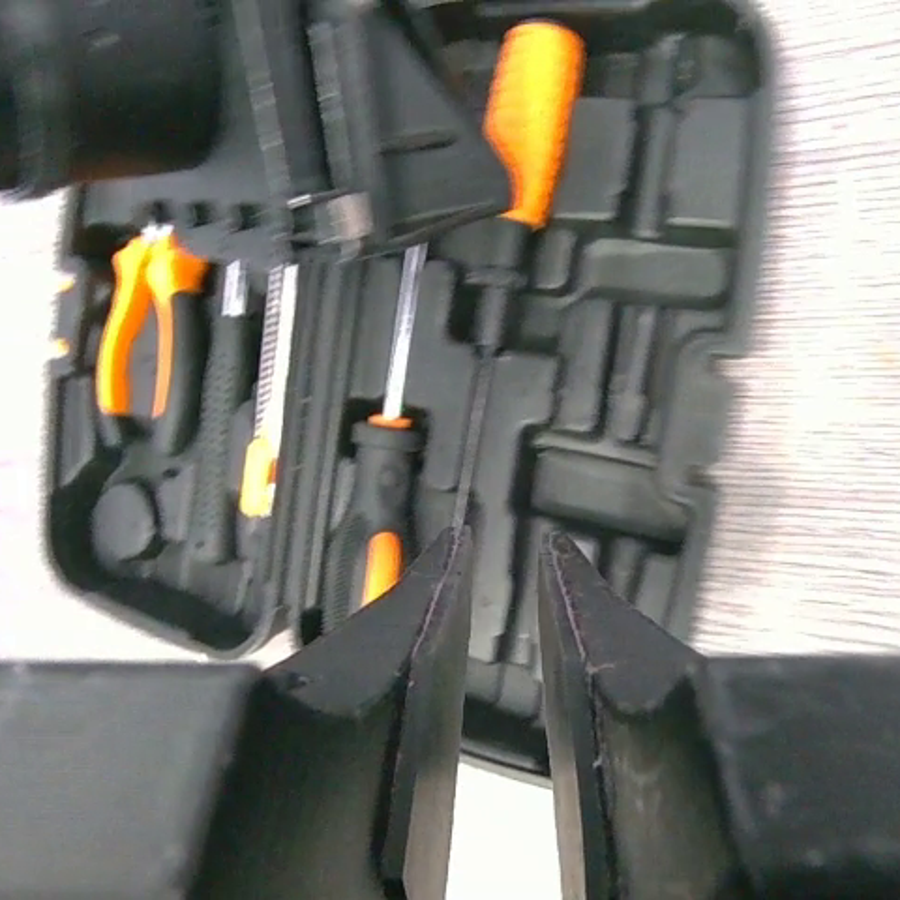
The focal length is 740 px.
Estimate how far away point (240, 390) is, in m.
0.30
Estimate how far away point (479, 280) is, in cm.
25.7
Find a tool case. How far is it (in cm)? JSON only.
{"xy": [638, 280], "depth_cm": 23.3}
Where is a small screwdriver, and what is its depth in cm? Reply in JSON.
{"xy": [370, 542], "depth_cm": 26.9}
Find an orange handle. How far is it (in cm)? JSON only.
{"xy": [542, 60], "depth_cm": 23.6}
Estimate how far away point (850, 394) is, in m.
0.23
